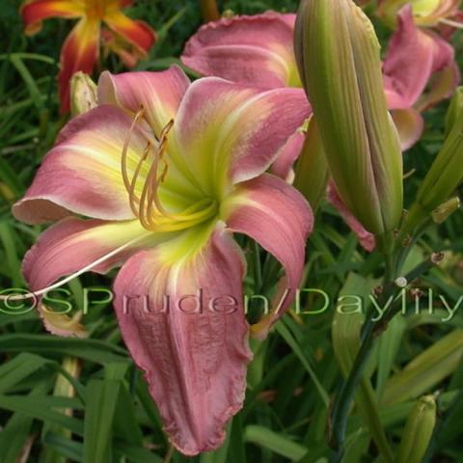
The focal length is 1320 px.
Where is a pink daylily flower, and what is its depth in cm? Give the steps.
Pixel: (176, 229)
Endpoints: (158, 72), (196, 451)
Size in the image = sqrt((196 - 158)**2 + (451 - 72)**2) = 381 px
True size ~ 14.5 cm
Distance = focal length * true size / size in the image = 1320 * 14.5 / 381 = 50.2 cm
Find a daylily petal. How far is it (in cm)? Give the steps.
Pixel: (189, 334)
Endpoints: (179, 237), (201, 451)
Size in the image = sqrt((201 - 179)**2 + (451 - 237)**2) = 215 px
True size ~ 7.5 cm
Distance = focal length * true size / size in the image = 1320 * 7.5 / 215 = 46.0 cm
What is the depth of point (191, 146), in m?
0.529
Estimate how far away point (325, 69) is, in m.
0.432
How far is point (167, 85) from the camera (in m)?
0.542
